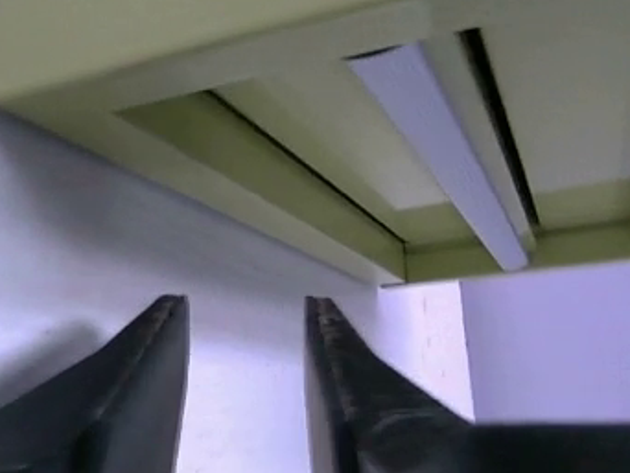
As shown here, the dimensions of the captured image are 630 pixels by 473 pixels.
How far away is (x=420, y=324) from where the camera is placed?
46.4 centimetres

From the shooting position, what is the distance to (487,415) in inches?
26.45

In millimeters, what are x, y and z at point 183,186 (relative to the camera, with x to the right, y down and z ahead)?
(-34, -13, 183)

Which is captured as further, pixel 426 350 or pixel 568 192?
pixel 426 350

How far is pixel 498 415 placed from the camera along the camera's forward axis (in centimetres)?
66.9

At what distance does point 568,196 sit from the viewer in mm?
283

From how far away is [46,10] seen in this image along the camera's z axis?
0.412 feet

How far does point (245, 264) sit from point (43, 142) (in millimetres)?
96

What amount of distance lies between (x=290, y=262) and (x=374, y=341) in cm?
11.0

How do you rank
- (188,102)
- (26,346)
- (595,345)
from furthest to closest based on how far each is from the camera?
(595,345) > (188,102) > (26,346)

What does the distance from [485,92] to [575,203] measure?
5.47 inches

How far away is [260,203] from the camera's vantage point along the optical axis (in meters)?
0.21

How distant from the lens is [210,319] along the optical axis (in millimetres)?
202

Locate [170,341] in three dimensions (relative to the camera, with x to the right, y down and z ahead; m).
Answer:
(-0.025, 0.018, 0.124)

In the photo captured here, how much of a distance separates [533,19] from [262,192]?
8.5cm

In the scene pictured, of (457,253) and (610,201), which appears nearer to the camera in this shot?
(610,201)

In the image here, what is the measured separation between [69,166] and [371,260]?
174 mm

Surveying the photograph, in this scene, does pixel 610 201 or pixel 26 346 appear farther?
pixel 610 201

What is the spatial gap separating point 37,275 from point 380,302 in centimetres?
25.7

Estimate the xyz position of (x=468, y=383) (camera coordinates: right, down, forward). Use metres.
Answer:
(0.128, 0.123, 0.616)

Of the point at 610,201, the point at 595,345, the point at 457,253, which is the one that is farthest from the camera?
the point at 595,345

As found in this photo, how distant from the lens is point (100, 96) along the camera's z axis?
0.418ft

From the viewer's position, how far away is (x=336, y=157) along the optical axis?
229 mm
